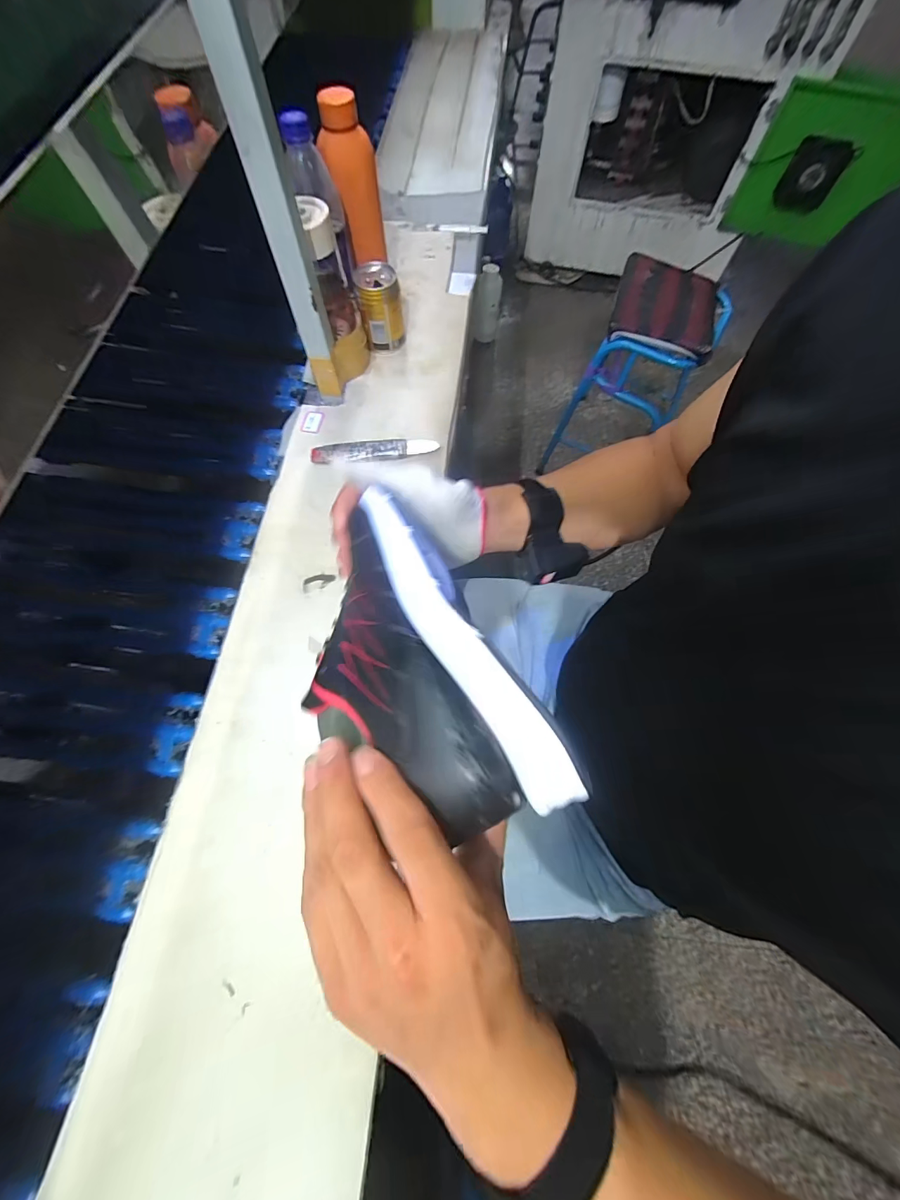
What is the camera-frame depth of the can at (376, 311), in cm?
59.8
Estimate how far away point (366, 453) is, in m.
0.549
